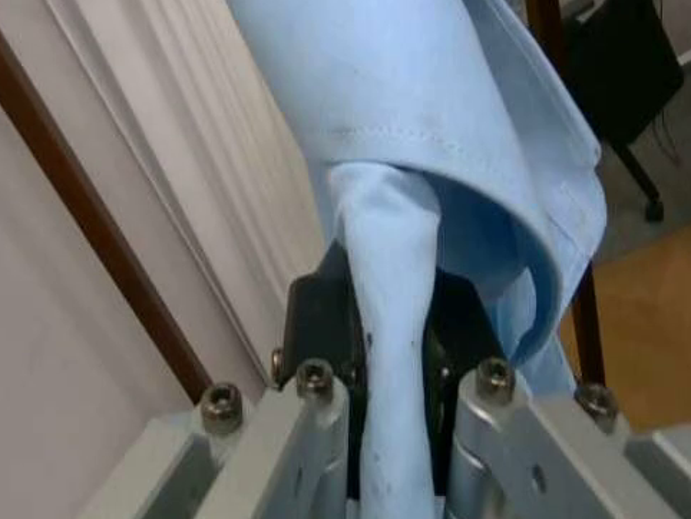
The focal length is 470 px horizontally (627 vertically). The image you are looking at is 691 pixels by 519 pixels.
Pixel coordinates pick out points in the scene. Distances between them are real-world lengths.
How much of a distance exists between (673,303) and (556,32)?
0.908 metres

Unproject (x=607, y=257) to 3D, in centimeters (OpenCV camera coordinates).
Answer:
(84.4, -0.4, 152.6)

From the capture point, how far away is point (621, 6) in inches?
46.76

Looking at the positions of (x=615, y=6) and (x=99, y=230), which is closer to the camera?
(x=99, y=230)

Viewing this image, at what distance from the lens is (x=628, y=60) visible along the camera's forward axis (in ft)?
4.076

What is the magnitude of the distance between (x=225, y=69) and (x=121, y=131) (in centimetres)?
26.2

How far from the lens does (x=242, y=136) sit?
106.8cm

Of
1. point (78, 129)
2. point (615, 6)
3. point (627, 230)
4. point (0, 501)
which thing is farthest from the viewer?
point (627, 230)

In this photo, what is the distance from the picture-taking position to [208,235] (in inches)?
44.31

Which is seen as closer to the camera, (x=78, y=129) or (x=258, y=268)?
(x=78, y=129)

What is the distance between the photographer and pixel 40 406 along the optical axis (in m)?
0.642

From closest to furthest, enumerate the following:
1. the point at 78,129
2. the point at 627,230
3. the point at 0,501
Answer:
the point at 0,501 → the point at 78,129 → the point at 627,230

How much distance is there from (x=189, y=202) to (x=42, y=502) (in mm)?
596

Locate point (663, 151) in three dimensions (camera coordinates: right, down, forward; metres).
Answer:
(1.117, -0.285, 1.674)

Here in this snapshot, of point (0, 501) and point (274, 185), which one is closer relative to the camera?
point (0, 501)

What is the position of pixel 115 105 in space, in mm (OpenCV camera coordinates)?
(-510, -256, 1011)

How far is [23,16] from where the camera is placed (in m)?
0.845

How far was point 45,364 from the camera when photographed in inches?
26.47

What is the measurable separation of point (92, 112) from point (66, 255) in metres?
0.291

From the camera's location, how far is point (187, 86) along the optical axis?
3.288 ft

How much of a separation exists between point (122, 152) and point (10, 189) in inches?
12.71

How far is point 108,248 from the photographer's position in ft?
2.197

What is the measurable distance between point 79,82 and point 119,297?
35.5 centimetres
